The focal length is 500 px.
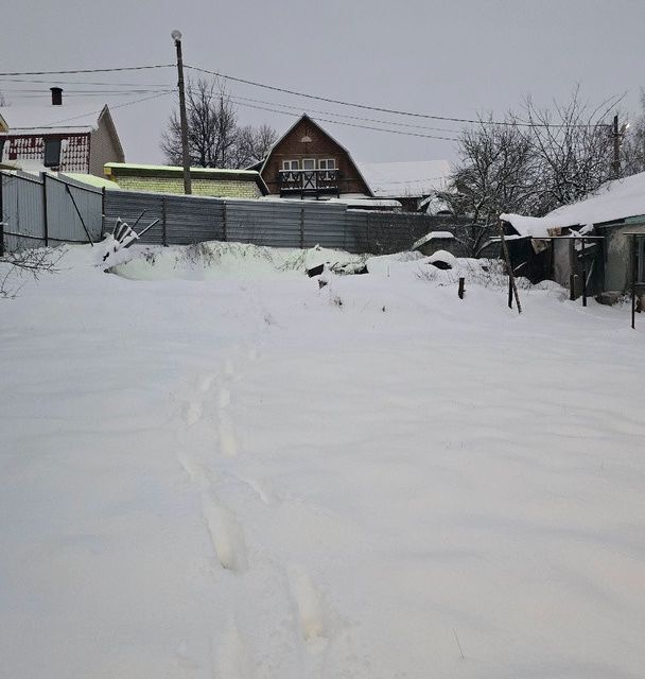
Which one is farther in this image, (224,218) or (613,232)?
(224,218)

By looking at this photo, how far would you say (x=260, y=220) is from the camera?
56.4 ft

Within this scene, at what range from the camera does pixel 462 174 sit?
66.5 ft

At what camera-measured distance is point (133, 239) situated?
13133 millimetres

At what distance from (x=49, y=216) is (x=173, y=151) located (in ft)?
86.6

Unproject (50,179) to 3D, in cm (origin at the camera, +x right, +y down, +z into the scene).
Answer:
(-661, -388, 1212)

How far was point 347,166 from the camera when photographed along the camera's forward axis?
27.9 meters

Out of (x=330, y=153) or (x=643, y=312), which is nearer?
(x=643, y=312)

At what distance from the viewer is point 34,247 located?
10.9 m

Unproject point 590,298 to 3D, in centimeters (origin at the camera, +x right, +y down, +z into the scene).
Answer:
(669, -102, 1245)

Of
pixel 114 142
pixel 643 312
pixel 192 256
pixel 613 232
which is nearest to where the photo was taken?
pixel 643 312

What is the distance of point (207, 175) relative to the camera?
2350 centimetres

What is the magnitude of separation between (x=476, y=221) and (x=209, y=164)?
22588 millimetres

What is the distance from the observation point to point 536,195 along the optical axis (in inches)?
789

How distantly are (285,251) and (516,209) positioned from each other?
9.84 meters

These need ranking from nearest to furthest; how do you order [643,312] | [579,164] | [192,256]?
[643,312] → [192,256] → [579,164]

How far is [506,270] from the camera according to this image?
14.5m

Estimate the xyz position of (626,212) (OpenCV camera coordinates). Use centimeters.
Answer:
(702, -293, 1152)

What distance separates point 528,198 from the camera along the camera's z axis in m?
20.2

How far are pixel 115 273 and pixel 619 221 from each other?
12085 mm

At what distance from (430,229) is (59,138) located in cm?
1796

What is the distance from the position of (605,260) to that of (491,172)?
9498mm

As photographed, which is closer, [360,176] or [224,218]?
[224,218]
